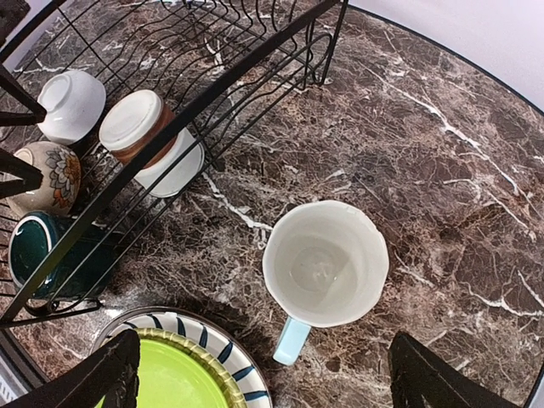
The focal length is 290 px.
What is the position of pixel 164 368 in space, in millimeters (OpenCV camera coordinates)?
(-92, 151, 229)

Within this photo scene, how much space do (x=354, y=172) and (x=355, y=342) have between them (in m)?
0.182

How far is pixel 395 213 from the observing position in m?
0.294

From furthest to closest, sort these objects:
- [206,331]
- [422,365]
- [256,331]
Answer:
[256,331], [206,331], [422,365]

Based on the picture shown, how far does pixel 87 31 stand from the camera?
0.431 metres

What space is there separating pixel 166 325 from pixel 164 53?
372mm

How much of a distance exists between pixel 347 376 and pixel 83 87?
0.455m

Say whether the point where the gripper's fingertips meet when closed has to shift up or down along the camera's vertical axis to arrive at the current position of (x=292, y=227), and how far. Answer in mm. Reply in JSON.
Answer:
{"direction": "up", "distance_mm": 37}

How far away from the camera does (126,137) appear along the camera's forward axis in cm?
21.3

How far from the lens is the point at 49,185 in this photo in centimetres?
26.8

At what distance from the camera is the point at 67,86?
28.8 cm

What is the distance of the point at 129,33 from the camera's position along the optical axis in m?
0.409

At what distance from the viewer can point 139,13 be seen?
1.388 feet

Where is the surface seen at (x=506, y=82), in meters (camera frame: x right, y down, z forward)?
(0.401, -0.202, 0.337)

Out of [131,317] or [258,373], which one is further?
[131,317]

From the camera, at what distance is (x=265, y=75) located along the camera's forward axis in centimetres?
32.9

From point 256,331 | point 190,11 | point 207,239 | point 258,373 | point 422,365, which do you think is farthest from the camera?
point 190,11

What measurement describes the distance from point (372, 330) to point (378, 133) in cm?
22.0

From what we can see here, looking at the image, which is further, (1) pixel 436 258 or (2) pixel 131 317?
(1) pixel 436 258

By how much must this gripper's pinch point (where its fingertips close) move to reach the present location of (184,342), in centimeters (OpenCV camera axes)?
(-7.2, 7.1, 14.0)

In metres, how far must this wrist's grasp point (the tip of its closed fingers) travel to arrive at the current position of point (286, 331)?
0.095

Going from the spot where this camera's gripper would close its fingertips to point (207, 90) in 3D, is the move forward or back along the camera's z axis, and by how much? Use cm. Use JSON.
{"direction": "forward", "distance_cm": 7.9}

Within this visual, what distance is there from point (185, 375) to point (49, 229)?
176 millimetres

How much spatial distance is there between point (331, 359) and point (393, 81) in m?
0.346

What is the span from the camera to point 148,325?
0.258 meters

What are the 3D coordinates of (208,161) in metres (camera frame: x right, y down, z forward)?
(-0.063, -0.049, 0.324)

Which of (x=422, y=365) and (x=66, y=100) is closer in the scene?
(x=422, y=365)
